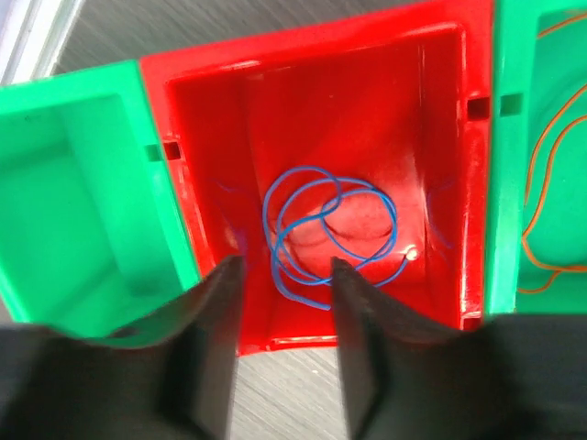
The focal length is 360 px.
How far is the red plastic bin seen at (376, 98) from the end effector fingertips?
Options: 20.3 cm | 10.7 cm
10.7 cm
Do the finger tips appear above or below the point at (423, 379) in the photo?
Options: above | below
above
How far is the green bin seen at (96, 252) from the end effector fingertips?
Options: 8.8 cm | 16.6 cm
16.6 cm
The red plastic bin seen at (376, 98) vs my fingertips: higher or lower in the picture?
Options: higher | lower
higher
